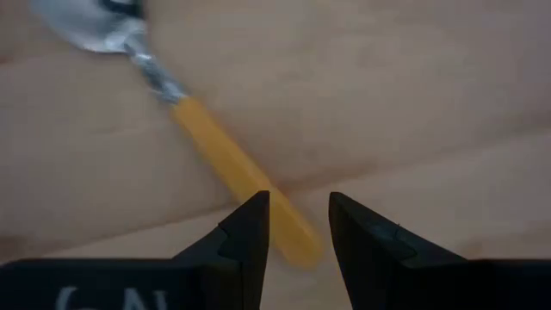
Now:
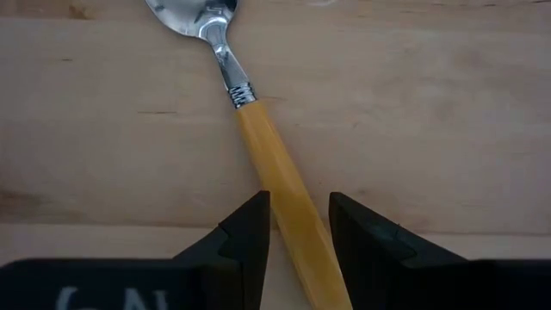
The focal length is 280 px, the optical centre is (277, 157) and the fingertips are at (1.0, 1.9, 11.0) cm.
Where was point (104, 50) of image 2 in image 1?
[33, 86]
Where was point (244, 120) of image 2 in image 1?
[181, 118]
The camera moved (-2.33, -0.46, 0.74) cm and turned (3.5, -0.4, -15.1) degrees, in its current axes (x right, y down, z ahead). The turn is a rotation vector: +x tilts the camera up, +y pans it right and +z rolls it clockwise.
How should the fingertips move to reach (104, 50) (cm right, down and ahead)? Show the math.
Same point in image 1: (33, 86)
Lens distortion: small
Corrected for the turn = (33, 86) rotated by (-3.5, 0.4, 15.1) degrees = (65, 45)
Disparity in x = 65 - 104 = -39 px
Pixels from centre = 65 - 277 = -212 px
Depth = (focal length * move right - pixels from centre * move ahead) / disparity = (280 * (-2.33) - (-212) * 0.74) / (-39) = (-652.4 - (-156.88)) / (-39) = -495.52 / (-39) = 12.7 cm
Right of the camera ≈ -8.0 cm
Down from the camera ≈ -4.9 cm
Offset = (right, down, depth) - fingertips = (-8.0, -4.9, 12.7) - (1.0, 1.9, 11.0) = (-9.0, -6.8, 1.7) cm
Is that point where the fingertips would close? no
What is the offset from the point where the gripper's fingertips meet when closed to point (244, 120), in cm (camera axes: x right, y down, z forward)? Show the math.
Same point in image 1: (181, 118)
Lens distortion: small
Corrected for the turn = (181, 118) rotated by (-3.5, 0.4, 15.1) degrees = (195, 112)
Disparity in x = 195 - 244 = -49 px
Pixels from centre = 195 - 277 = -82 px
Depth = (focal length * move right - pixels from centre * move ahead) / disparity = (280 * (-2.33) - (-82) * 0.74) / (-49) = (-652.4 - (-60.68)) / (-49) = -591.72 / (-49) = 12.1 cm
Right of the camera = (x - centre x) * depth / focal length = (244 - 277) * 12.1 / 280 = -1.4 cm
Down from the camera = (y - centre y) * depth / focal length = (120 - 157) * 12.1 / 280 = -1.6 cm
Offset = (right, down, depth) - fingertips = (-1.4, -1.6, 12.1) - (1.0, 1.9, 11.0) = (-2.4, -3.5, 1.1) cm
Is that point where the fingertips would close? no
